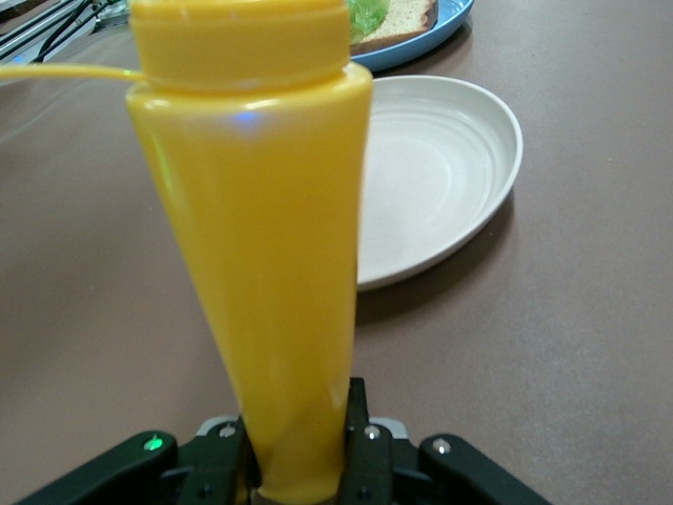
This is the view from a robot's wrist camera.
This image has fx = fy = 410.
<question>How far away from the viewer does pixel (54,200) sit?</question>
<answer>approx. 39.5 centimetres</answer>
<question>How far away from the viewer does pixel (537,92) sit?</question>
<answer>approx. 29.0 centimetres</answer>
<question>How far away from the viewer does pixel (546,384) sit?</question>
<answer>approx. 16.1 centimetres</answer>
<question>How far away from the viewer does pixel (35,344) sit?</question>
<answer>approx. 26.4 centimetres</answer>
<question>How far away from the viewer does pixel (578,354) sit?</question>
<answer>approx. 16.5 centimetres</answer>
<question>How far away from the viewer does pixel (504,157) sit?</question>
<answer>approx. 23.1 centimetres</answer>
